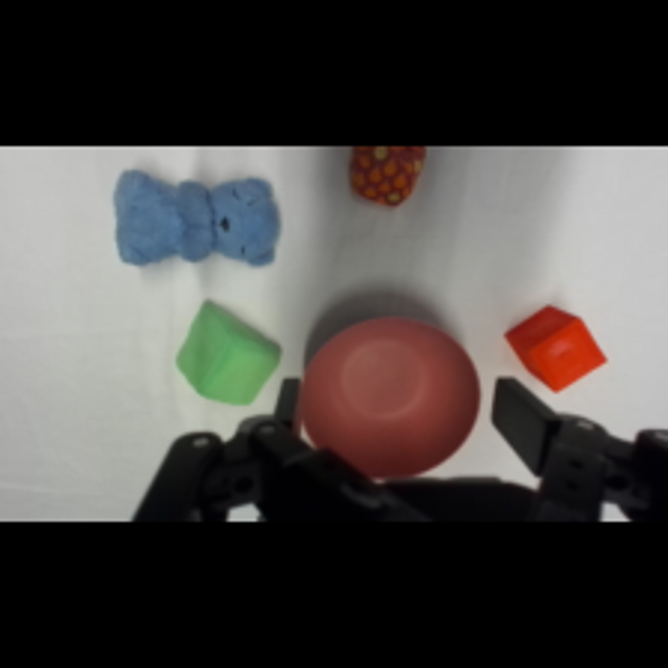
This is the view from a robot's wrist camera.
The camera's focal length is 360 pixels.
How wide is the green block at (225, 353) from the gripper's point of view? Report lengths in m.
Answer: Just about 0.09 m.
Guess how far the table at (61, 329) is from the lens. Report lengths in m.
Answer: The depth is 0.40 m.
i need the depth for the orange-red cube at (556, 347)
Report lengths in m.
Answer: Estimated at 0.35 m.
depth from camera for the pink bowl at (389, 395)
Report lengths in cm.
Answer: 41 cm.
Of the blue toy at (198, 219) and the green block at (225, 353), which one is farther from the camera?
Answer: The farther one is the green block.
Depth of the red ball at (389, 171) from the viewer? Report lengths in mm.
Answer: Close to 302 mm.
